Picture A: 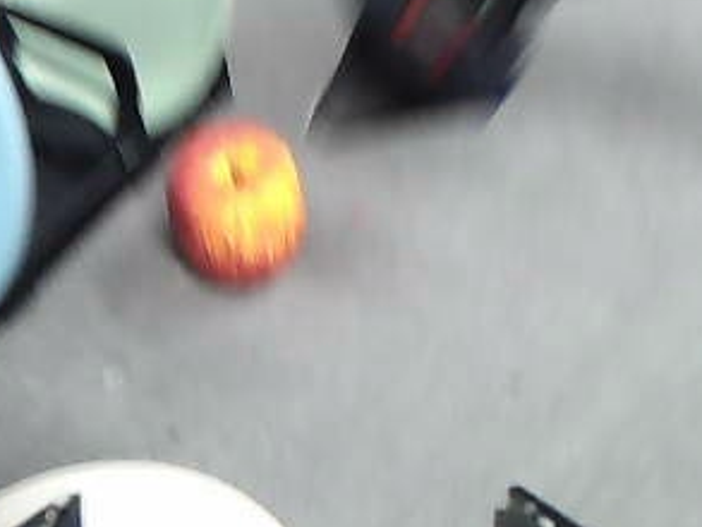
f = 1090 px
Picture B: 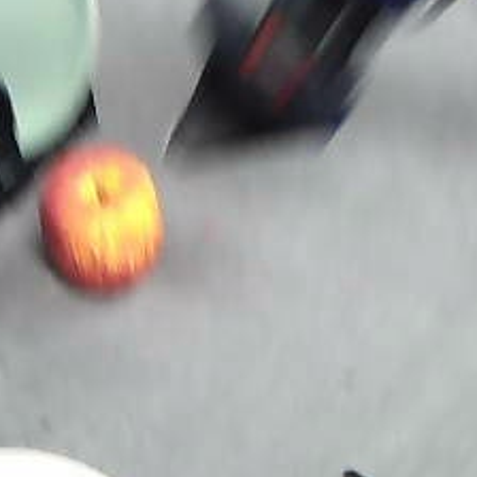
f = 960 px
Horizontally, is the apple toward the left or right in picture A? Left.
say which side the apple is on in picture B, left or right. Left.
